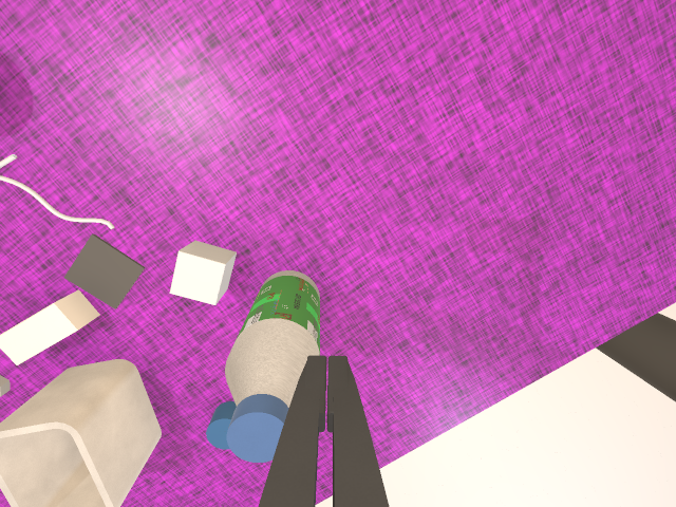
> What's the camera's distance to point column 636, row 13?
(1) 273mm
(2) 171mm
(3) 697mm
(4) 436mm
1
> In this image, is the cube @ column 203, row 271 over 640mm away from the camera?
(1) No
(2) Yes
1
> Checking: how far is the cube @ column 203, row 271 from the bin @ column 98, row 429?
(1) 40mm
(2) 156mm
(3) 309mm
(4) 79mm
2
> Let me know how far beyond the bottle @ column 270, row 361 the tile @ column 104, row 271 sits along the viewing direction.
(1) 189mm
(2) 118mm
2
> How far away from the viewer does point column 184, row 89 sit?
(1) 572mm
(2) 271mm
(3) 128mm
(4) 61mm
2
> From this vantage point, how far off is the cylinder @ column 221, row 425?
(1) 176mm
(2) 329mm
2
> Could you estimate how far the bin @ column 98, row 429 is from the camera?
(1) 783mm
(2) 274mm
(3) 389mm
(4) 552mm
2
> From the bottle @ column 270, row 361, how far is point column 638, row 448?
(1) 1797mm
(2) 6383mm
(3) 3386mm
1
